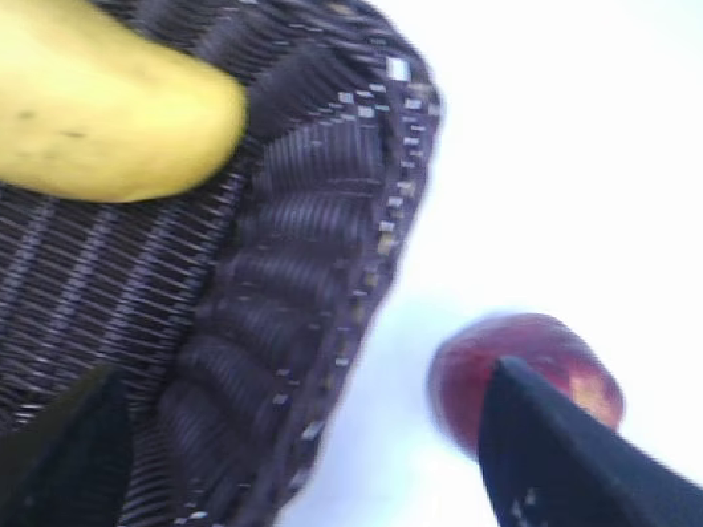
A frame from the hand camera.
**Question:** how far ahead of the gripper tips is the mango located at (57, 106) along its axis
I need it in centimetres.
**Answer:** 9.1 cm

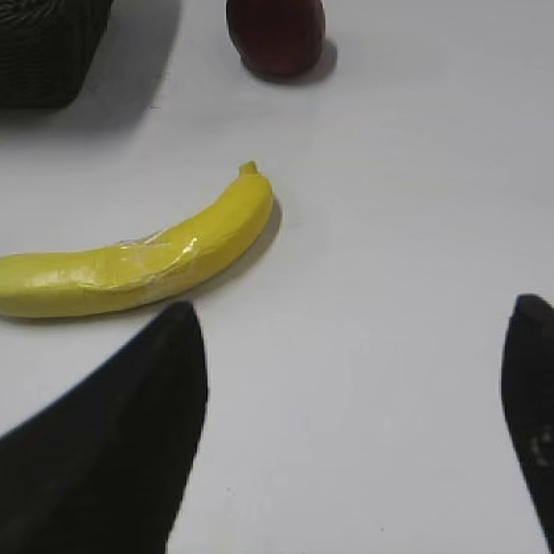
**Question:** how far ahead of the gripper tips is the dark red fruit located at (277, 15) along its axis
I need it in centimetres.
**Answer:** 37.7 cm

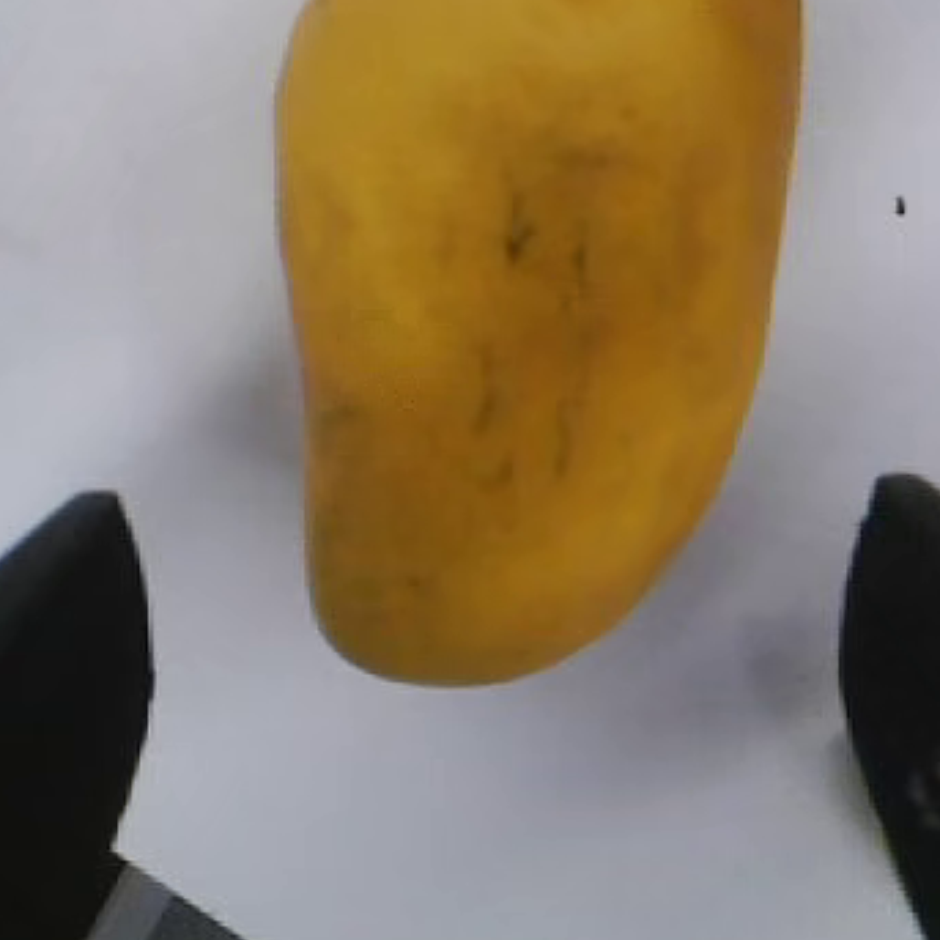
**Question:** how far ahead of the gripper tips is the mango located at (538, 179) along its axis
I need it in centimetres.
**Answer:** 3.5 cm

